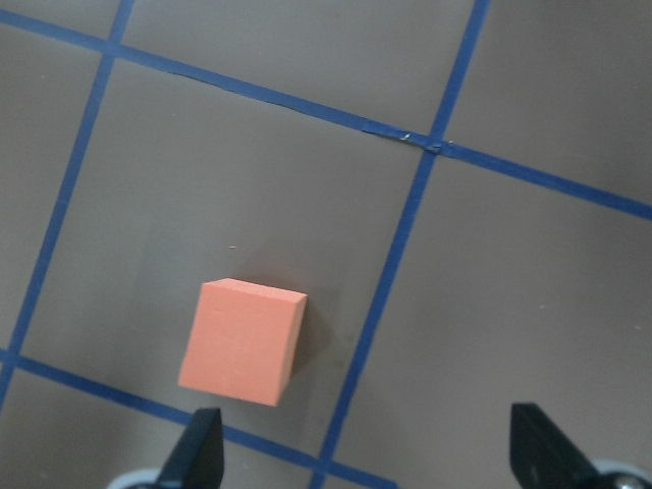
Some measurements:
lateral and vertical TCP move to the orange block: 5.9 cm to the left, 0.1 cm up
forward distance from fingertips along the gripper's axis to the orange block: 11.4 cm
